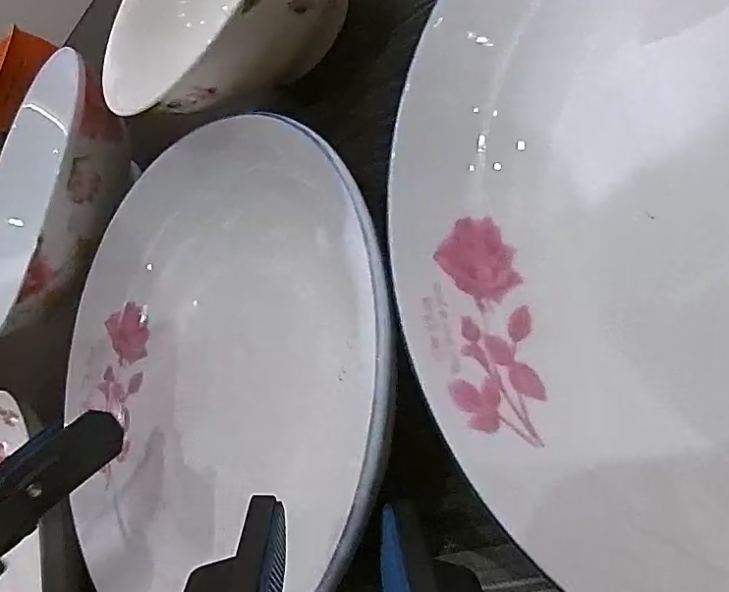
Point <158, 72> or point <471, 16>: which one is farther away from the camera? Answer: point <158, 72>
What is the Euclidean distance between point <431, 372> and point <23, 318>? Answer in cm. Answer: 19.7 cm
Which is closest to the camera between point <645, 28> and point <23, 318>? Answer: point <645, 28>
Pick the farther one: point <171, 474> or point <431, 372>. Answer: point <171, 474>
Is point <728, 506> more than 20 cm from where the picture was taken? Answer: no
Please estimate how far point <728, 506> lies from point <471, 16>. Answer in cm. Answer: 11.1 cm
